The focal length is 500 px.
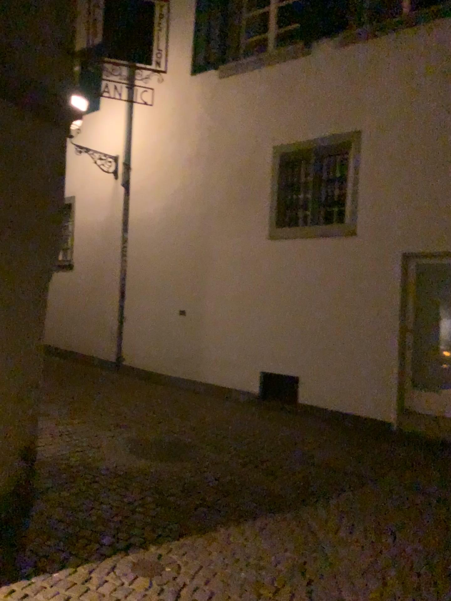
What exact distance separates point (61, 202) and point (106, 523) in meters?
2.32

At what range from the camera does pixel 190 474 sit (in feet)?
14.6

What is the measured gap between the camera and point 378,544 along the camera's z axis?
3410 mm

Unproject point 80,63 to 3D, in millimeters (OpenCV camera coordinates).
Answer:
(-1113, -1774, 3820)

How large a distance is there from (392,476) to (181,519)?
217 centimetres

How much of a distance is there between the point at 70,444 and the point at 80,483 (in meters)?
0.95

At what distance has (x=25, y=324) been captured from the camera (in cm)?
341

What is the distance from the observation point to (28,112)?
3.33 m

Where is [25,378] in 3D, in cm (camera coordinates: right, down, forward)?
(-137, 58, 341)

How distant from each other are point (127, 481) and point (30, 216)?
229 centimetres

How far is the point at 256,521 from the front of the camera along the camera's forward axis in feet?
11.9

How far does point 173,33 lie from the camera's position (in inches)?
167

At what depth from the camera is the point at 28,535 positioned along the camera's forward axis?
315 centimetres

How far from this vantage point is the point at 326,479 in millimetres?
4555

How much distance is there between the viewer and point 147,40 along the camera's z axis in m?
3.91

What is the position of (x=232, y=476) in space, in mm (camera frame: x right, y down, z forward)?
(72, 1643, 4465)
